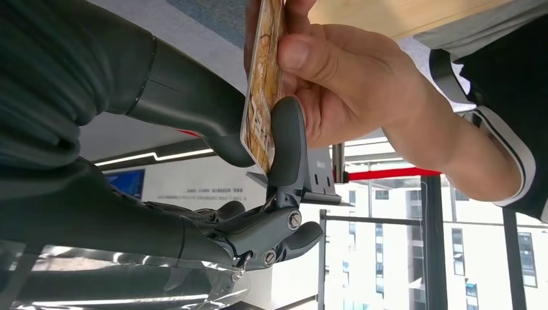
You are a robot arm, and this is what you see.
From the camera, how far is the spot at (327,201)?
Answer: 4.2 ft
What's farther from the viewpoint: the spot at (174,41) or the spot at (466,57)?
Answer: The spot at (174,41)
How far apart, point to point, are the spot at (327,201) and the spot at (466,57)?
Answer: 2.5 ft
